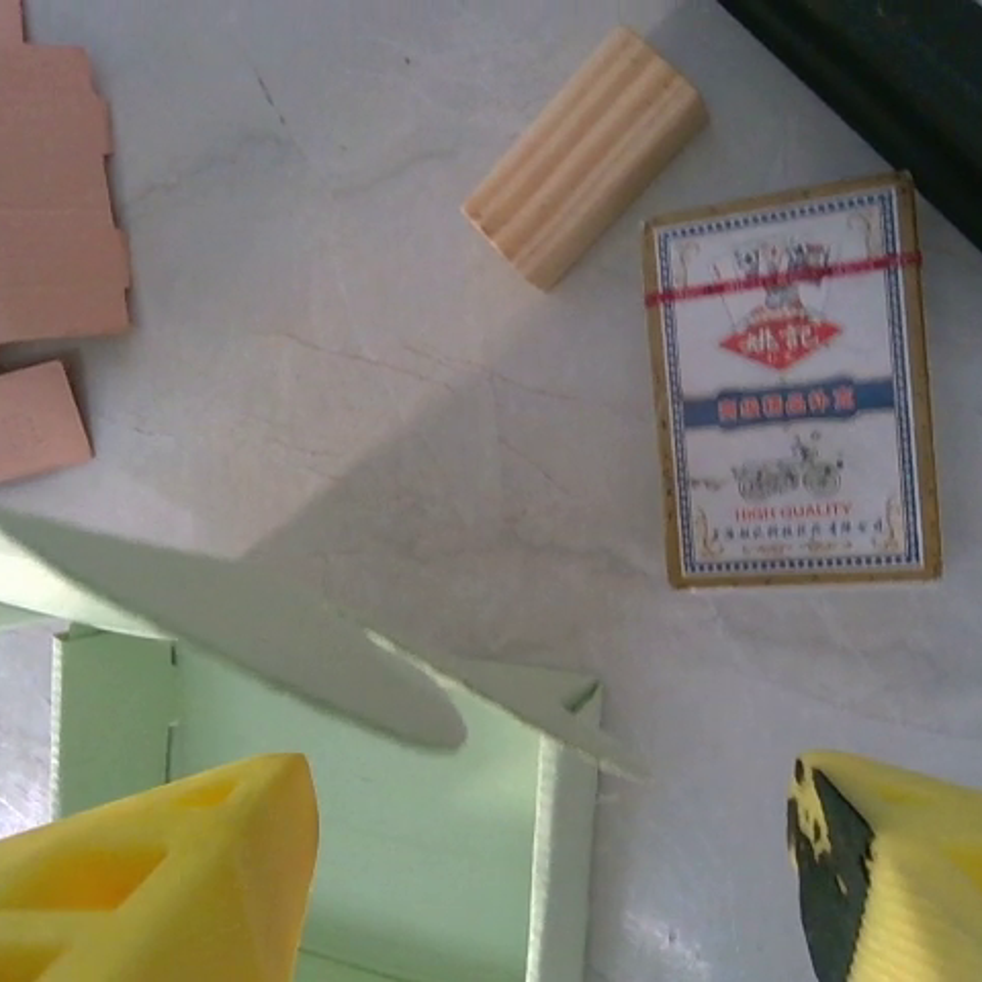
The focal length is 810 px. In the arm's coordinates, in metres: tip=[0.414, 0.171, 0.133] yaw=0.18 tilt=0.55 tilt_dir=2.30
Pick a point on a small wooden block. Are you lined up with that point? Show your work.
Small wooden block: at (625, 113)
Spot straight below the gripper: (689, 629)
Error right in the image ~ -0.011 m
Error up in the image ~ 0.127 m
Image right, in the arm's axes = (cos(yaw), sin(yaw)) = (cos(0.18), sin(0.18)) = (0.984, 0.179)
Image up, in the arm's axes = (-sin(yaw), cos(yaw)) = (-0.179, 0.984)
Move = error right * image right + error up * image up = -0.011 * (0.984, 0.179) + 0.127 * (-0.179, 0.984) = (-0.034, 0.123) m
Target = tip + move = (0.414, 0.171) + (-0.034, 0.123) = (0.380, 0.294) m
Length of the move = sqrt((-0.034)**2 + 0.123**2) = 0.128 m
Lined up (within 0.02 m)? 0.128 >= 0.02, so no
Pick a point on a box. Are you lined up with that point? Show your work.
Box: at (784, 307)
Spot straight below the gripper: (689, 629)
Error right in the image ~ 0.025 m
Error up in the image ~ 0.076 m
Image right, in the arm's axes = (cos(yaw), sin(yaw)) = (cos(0.18), sin(0.18)) = (0.984, 0.179)
Image up, in the arm's axes = (-sin(yaw), cos(yaw)) = (-0.179, 0.984)
Move = error right * image right + error up * image up = 0.025 * (0.984, 0.179) + 0.076 * (-0.179, 0.984) = (0.011, 0.079) m
Target = tip + move = (0.414, 0.171) + (0.011, 0.079) = (0.425, 0.250) m
Length of the move = sqrt(0.011**2 + 0.079**2) = 0.080 m
Lined up (within 0.02 m)? 0.080 >= 0.02, so no
